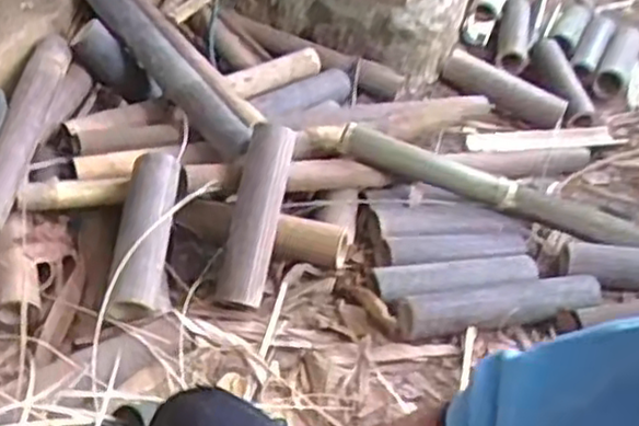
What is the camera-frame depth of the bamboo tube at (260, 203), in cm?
150.1
